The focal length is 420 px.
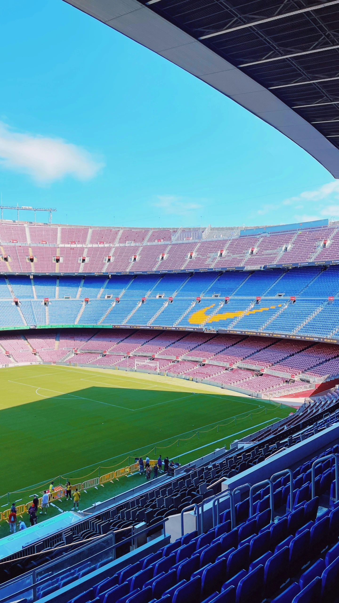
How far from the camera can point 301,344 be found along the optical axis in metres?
45.2

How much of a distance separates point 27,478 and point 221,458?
9.85 meters

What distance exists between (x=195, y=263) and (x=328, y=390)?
3324cm

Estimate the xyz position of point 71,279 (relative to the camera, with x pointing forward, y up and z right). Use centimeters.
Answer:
(6981, 359, -1607)

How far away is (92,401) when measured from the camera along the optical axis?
3722 centimetres

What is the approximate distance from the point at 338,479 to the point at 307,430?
30.2 feet

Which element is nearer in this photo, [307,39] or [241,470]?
[307,39]

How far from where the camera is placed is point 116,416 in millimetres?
32656

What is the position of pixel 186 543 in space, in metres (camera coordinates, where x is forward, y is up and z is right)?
(8.06, -4.61, 0.33)

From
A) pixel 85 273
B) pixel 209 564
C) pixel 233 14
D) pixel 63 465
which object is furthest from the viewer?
pixel 85 273

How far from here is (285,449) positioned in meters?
12.6

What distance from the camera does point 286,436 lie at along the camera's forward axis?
1894 cm

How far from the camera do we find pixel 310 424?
19.2 meters

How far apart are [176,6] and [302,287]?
4735 centimetres

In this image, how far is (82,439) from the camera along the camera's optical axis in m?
27.4

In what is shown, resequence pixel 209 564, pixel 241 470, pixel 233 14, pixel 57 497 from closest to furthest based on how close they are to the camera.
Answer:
pixel 233 14 < pixel 209 564 < pixel 241 470 < pixel 57 497

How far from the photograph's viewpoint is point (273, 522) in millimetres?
8195

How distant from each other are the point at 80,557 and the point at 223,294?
4881 centimetres

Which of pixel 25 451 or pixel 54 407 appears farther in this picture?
pixel 54 407

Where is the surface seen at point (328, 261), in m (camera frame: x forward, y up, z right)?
(46.47, 4.37, 17.45)

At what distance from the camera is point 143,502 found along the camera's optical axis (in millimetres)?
14836

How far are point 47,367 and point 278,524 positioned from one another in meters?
50.3

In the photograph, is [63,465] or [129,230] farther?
[129,230]
